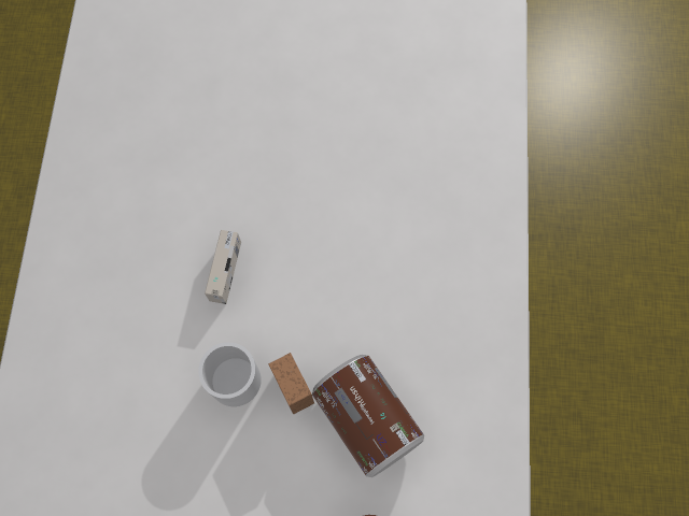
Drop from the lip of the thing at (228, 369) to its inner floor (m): 0.059
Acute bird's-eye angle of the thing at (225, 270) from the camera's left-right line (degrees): 79
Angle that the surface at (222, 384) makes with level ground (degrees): 0
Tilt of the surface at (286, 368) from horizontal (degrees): 0
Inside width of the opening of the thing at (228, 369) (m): 0.051
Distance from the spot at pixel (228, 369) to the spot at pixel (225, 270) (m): 0.111
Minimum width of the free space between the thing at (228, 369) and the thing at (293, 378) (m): 0.014
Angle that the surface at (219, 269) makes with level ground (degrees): 0
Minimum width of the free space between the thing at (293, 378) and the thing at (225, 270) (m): 0.100
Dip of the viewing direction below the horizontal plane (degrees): 71
